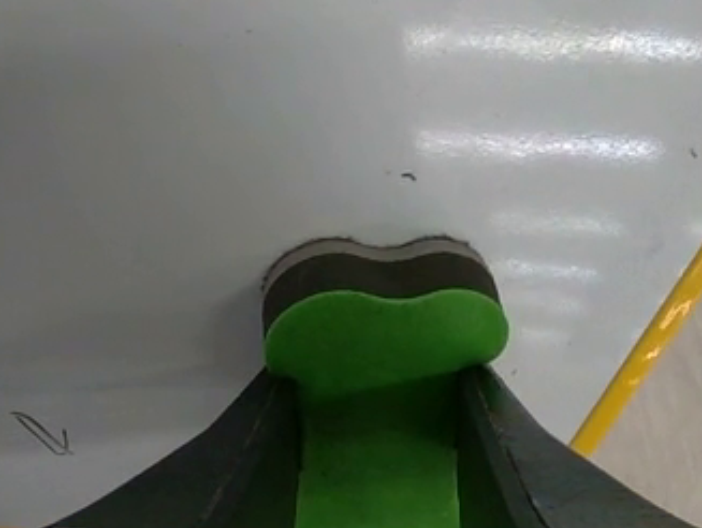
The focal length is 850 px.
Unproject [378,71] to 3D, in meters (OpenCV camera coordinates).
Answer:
(0.004, -0.029, 0.126)

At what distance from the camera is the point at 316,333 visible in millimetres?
127

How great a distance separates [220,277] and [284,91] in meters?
0.035

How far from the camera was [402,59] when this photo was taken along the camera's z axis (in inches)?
4.95

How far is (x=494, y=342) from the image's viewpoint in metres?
0.133

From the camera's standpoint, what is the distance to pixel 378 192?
0.452ft

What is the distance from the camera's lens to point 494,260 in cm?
14.9

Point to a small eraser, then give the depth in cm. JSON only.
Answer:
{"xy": [383, 344], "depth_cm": 13.0}

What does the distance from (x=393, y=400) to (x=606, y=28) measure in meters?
0.067

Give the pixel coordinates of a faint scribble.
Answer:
(41, 432)

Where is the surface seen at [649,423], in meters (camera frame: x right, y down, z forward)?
(0.086, 0.046, 0.239)

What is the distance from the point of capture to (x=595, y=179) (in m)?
0.142

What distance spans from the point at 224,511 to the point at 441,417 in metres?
0.064

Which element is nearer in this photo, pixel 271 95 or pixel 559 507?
pixel 559 507

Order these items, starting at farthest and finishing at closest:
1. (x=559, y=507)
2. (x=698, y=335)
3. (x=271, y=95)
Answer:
(x=698, y=335) > (x=271, y=95) > (x=559, y=507)

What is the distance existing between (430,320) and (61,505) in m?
0.090

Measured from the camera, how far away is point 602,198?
0.474ft

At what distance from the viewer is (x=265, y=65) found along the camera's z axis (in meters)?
0.123

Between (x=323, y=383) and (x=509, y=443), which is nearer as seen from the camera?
(x=509, y=443)
